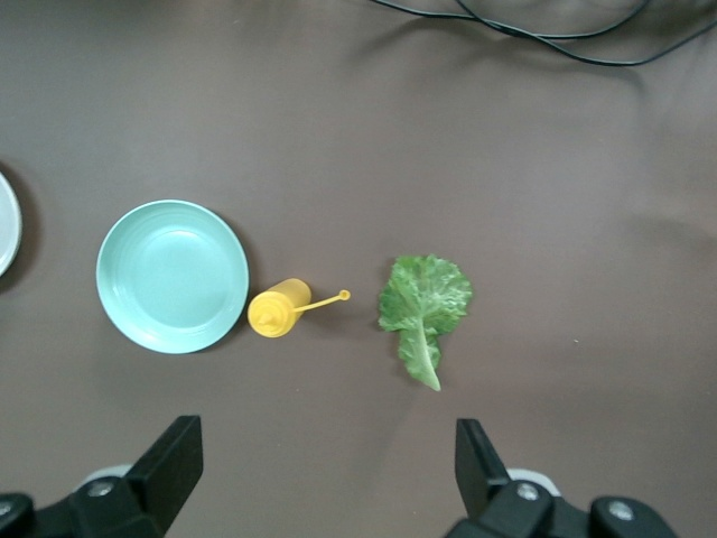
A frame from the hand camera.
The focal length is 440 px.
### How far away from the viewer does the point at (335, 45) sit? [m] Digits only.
0.555

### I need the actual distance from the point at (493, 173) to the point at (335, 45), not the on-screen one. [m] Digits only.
0.262

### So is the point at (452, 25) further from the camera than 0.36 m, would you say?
yep

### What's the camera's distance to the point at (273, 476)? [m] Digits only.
0.603

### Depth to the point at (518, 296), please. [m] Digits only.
0.576

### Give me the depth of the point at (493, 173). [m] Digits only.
0.564

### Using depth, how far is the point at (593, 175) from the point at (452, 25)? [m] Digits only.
0.266

